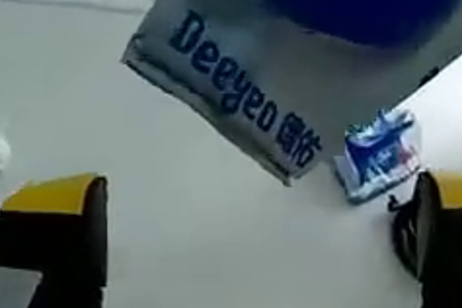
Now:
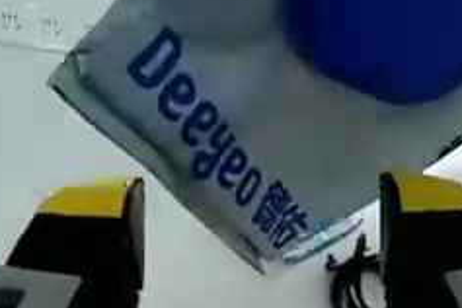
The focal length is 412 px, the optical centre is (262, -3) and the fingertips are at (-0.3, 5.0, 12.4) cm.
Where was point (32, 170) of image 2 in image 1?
[108, 113]
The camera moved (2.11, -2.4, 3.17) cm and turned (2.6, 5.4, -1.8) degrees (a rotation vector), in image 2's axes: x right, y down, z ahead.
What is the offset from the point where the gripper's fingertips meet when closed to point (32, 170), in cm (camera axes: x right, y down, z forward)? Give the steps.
Match in image 1: (108, 113)
Lens distortion: too large to triangulate
Depth by eye ≈ 24.1 cm
Right of the camera ≈ -16.4 cm
Down from the camera ≈ 12.3 cm
Offset = (right, down, depth) − fingertips = (-16.4, 12.3, 24.1) − (-0.3, 5.0, 12.4) = (-16.1, 7.3, 11.7) cm
Would the fingertips close on that exact spot? no
